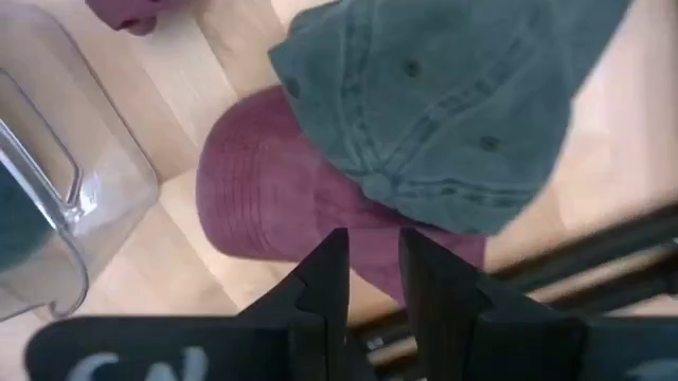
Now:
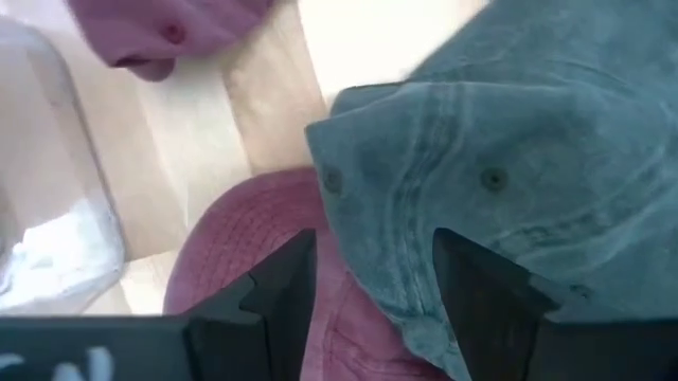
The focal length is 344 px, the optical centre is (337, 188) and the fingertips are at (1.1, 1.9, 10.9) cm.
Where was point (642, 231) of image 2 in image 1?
[520, 91]
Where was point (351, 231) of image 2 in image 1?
[312, 123]
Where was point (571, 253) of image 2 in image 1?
[476, 113]
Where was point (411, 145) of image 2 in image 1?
[341, 51]
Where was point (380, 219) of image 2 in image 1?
[333, 111]
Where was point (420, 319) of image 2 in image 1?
[371, 174]
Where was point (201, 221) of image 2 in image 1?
[208, 139]
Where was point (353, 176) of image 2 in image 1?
[306, 81]
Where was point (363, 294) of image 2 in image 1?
[331, 166]
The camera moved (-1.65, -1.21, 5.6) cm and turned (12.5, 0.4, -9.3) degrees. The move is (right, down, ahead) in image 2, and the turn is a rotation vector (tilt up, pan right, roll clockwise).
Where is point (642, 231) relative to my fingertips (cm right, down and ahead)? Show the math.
Same point in image 1: (520, 91)
Lens distortion: small
With the camera's turn undone = (520, 91) rotated by (-12.5, -0.4, 9.3) degrees = (519, 198)
Disparity in x = 519 - 642 = -123 px
Pixels from centre = 519 - 337 = 182 px
Depth = (focal length * move right - pixels from centre * move ahead) / disparity = (344 * (-1.65) - 182 * 5.6) / (-123) = (-567.6 - 1019.2) / (-123) = -1586.8 / (-123) = 12.9 cm
Right of the camera ≈ 11.6 cm
Down from the camera ≈ 1.6 cm
Offset = (right, down, depth) - fingertips = (11.6, 1.6, 12.9) - (1.1, 1.9, 10.9) = (10.5, -0.3, 2.0) cm
Between the fingers? no
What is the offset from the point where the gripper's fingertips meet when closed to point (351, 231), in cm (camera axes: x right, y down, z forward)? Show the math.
Same point in image 1: (312, 123)
Lens distortion: small
With the camera's turn undone = (312, 123) rotated by (-12.5, -0.4, 9.3) degrees = (315, 195)
Disparity in x = 315 - 351 = -36 px
Pixels from centre = 315 - 337 = -22 px
Depth = (focal length * move right - pixels from centre * move ahead) / disparity = (344 * (-1.65) - (-22) * 5.6) / (-36) = (-567.6 - (-123.2)) / (-36) = -444.4 / (-36) = 12.3 cm
Right of the camera = (x - centre x) * depth / focal length = (351 - 337) * 12.3 / 344 = 0.5 cm
Down from the camera = (y - centre y) * depth / focal length = (231 - 188) * 12.3 / 344 = 1.5 cm
Offset = (right, down, depth) - fingertips = (0.5, 1.5, 12.3) - (1.1, 1.9, 10.9) = (-0.6, -0.4, 1.4) cm
Between the fingers? maybe
